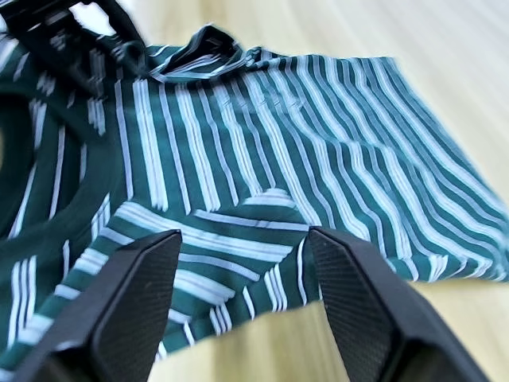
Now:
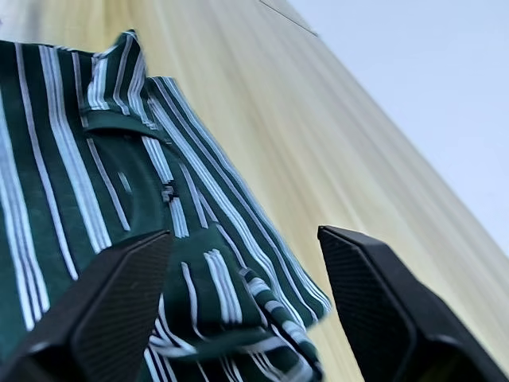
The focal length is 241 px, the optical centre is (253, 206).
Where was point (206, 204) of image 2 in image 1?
moved
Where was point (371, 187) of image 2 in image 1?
out of view
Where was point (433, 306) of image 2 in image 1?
on the gripper
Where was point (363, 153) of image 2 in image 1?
out of view
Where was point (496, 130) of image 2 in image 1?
out of view
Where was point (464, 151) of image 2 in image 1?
out of view
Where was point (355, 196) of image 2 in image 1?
out of view
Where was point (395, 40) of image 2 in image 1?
out of view
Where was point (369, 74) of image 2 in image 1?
out of view
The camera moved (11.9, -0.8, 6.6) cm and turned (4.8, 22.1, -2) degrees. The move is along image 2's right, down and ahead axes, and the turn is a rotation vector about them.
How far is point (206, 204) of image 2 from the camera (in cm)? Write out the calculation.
Match in image 1: it moved, so can't triangulate
Depth: about 20.5 cm
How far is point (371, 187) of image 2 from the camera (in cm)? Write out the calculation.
Match in image 1: out of view, so can't triangulate
Depth: about 39.1 cm
